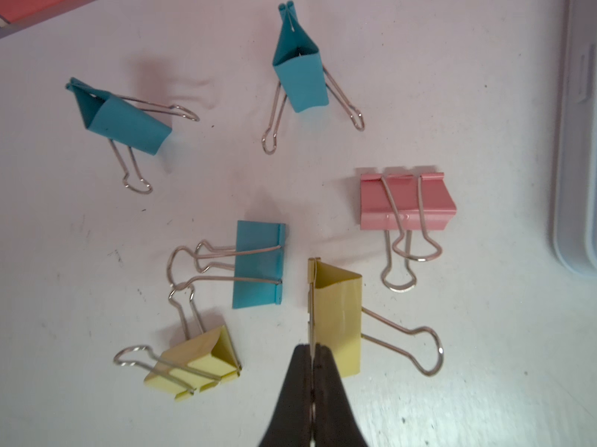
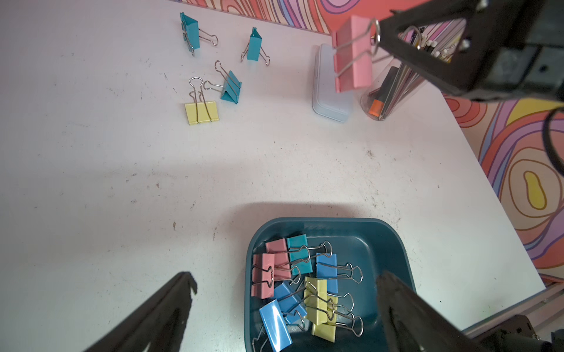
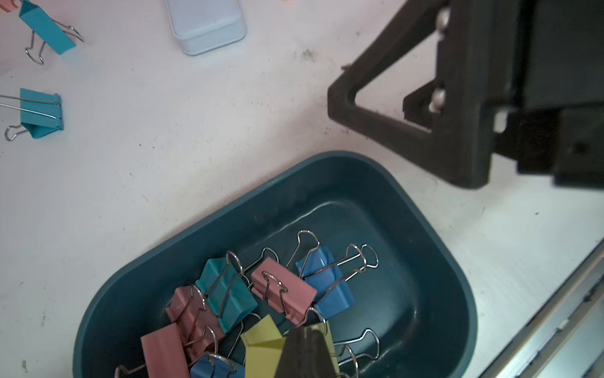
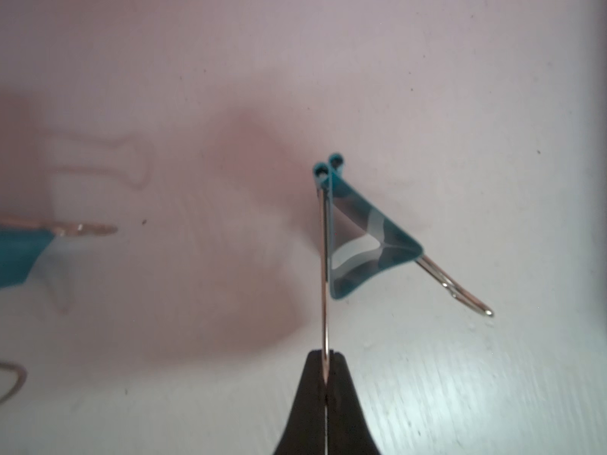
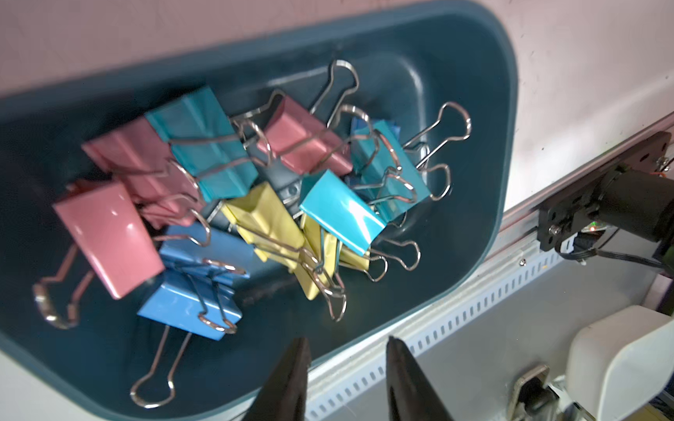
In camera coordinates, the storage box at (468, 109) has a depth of 15.9 centimeters.
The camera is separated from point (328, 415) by 31.1 centimeters.
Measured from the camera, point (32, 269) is 10.9 centimeters away.
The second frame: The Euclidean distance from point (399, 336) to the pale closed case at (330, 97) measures 41.7 centimeters.
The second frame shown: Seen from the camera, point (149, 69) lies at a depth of 35.9 centimeters.
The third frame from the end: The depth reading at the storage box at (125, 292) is 18.1 centimeters.
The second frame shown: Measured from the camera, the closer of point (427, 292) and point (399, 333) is point (399, 333).
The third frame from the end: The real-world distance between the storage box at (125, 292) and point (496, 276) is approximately 29.7 centimeters.
